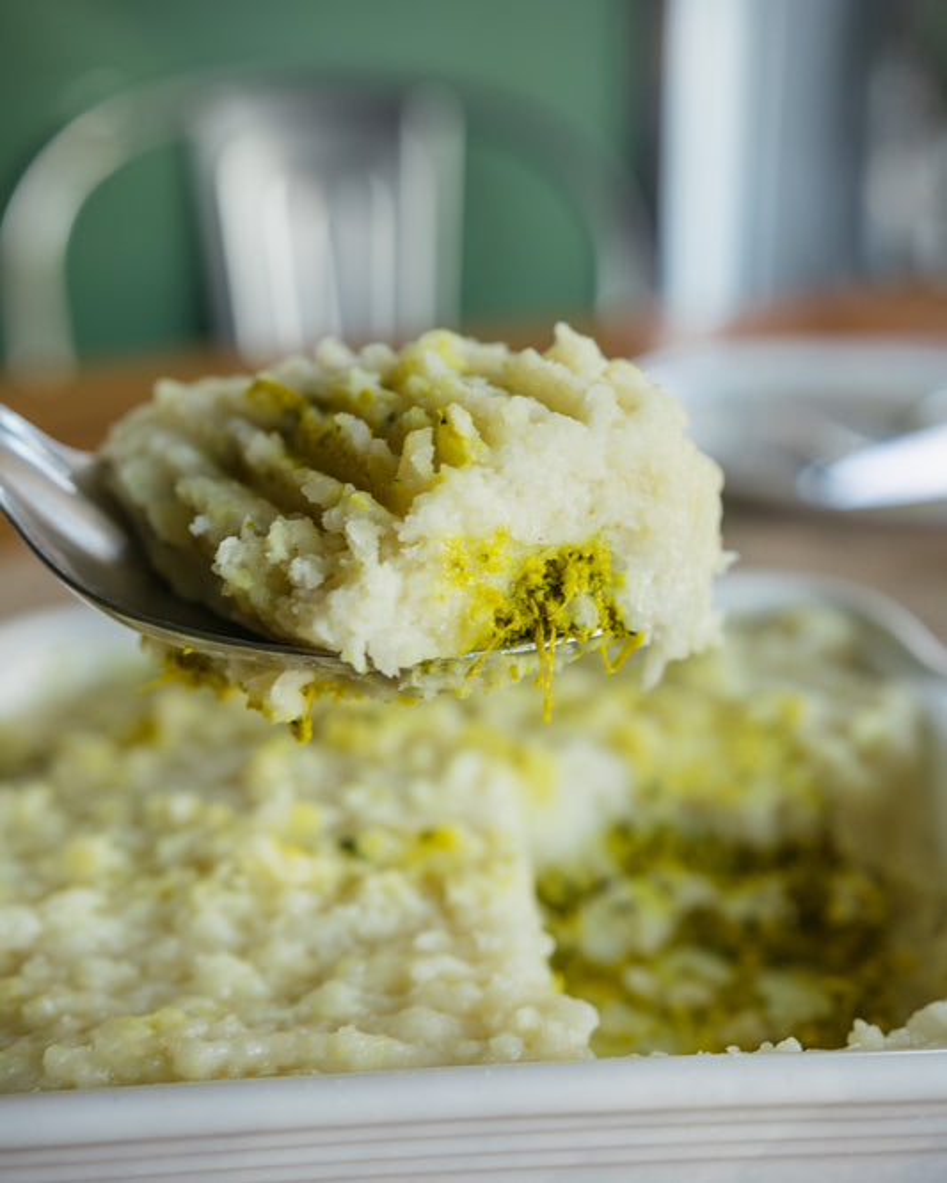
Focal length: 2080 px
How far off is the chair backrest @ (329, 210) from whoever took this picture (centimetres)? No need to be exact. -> It's roughly 118 cm from the lens.
